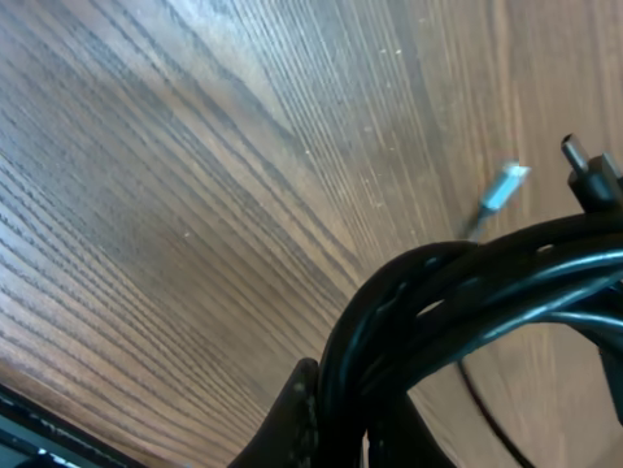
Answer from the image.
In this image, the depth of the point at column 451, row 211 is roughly 31.8 cm.
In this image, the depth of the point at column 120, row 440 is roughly 28.7 cm.
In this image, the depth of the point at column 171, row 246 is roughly 24.4 cm.
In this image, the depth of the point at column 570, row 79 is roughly 30.9 cm.
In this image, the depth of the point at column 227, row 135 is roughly 22.9 cm.
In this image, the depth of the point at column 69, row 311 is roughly 23.8 cm.
